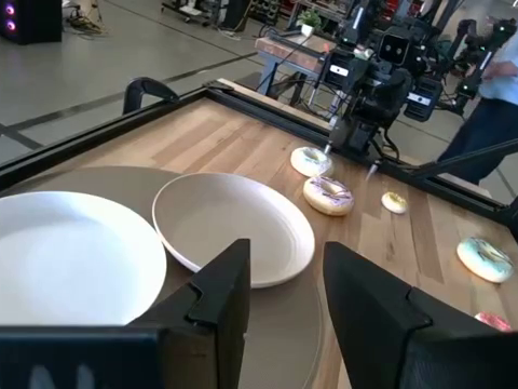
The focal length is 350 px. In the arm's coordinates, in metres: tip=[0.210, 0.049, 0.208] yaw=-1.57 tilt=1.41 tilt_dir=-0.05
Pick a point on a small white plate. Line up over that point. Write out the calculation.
Small white plate: at (215, 209)
Going straight down, the gripper lands: below the image
Error right in the image ≈ -0.022 m
Error up in the image ≈ 0.322 m
Image right, in the arm's axes = (cos(yaw), sin(yaw)) = (cos(-1.57), sin(-1.57)) = (0.001, -1.000)
Image up, in the arm's axes = (-sin(yaw), cos(yaw)) = (1.000, 0.001)
Move = error right × image right + error up × image up = -0.022 × (0.001, -1.000) + 0.322 × (1.000, 0.001) = (0.322, 0.022) m
Goal = tip + move = (0.210, 0.049) + (0.322, 0.022) = (0.532, 0.071) m
Distance to move = √(0.322² + 0.022²) = 0.323 m
Lined up before the move (within 0.02 m)? 0.323 ≥ 0.02, so no
